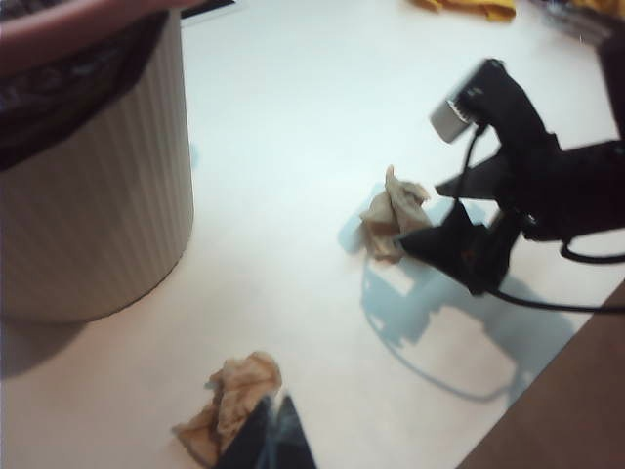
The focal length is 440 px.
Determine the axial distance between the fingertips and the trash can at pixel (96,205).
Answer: About 144 millimeters.
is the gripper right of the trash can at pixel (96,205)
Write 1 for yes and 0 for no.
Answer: 1
